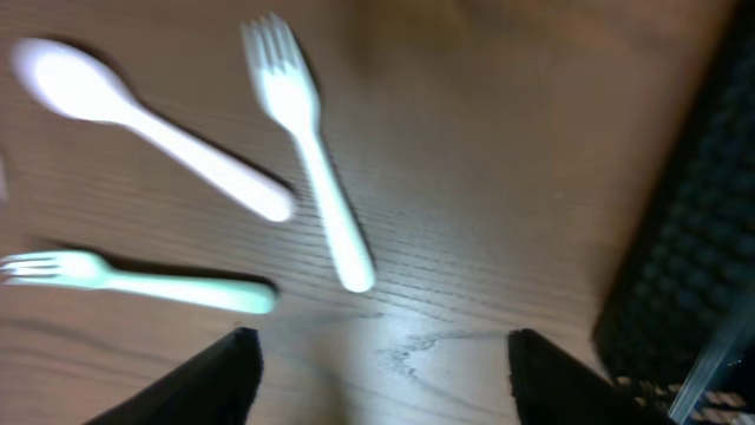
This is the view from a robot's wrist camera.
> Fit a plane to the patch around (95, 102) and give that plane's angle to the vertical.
89 deg
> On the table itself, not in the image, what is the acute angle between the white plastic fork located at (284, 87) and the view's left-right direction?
69 deg
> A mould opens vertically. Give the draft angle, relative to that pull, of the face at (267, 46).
83 deg
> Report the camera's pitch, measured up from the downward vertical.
20 deg
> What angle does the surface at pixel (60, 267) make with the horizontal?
5 deg
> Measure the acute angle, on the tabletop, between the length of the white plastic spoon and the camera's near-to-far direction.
63 deg
